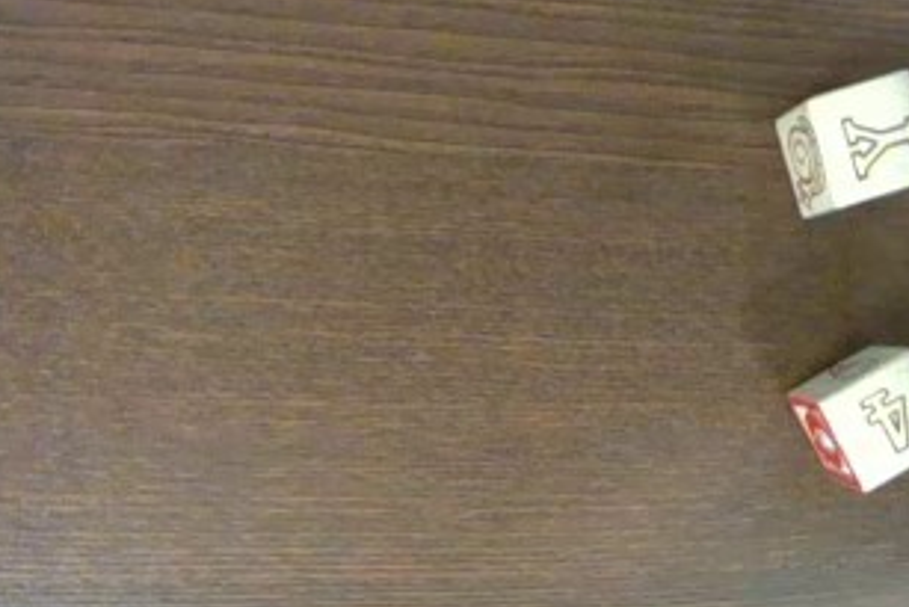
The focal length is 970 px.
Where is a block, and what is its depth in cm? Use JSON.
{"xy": [871, 416], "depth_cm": 26.3}
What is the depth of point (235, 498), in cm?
28.3
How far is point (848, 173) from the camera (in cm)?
25.8
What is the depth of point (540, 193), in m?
0.283
